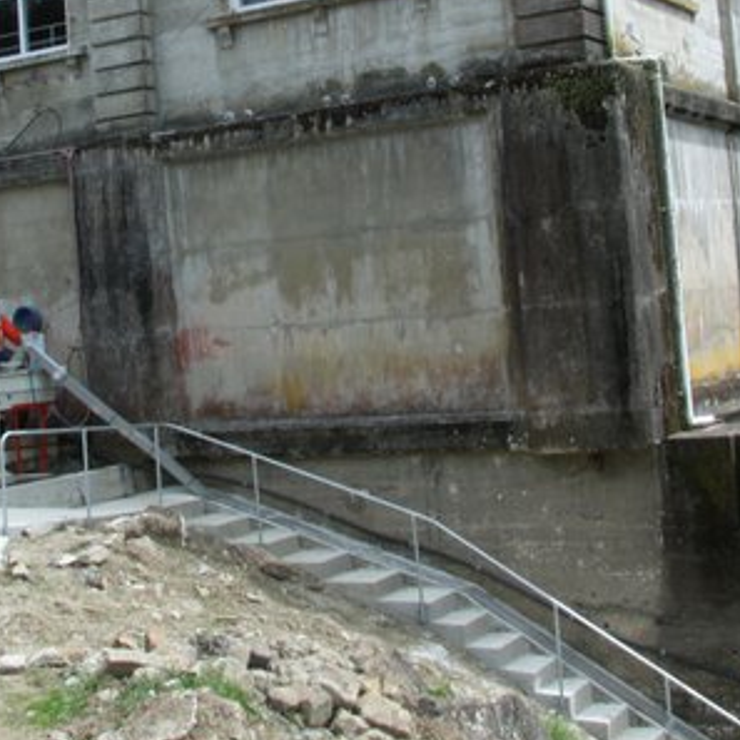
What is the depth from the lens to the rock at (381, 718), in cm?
944.5
